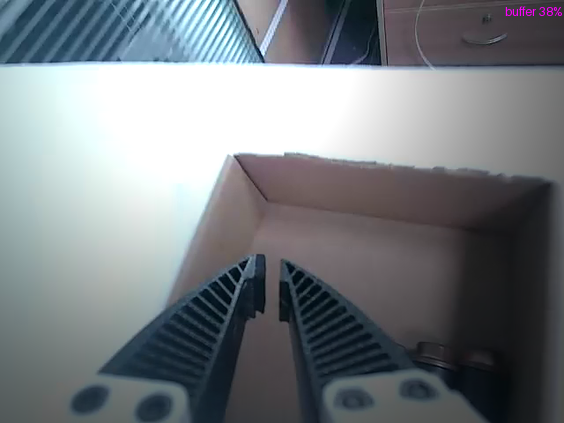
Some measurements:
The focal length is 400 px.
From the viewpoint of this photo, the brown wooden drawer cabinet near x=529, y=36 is 104 cm away.
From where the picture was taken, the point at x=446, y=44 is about 114 cm away.
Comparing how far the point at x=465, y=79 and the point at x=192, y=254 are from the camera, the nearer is the point at x=192, y=254.
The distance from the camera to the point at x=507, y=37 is 106 cm.
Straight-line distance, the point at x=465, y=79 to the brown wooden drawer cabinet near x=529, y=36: 101 cm.
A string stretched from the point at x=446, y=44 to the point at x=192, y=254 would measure 118 cm.
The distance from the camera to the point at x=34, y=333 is 26 cm.
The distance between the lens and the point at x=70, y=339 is 25 cm.
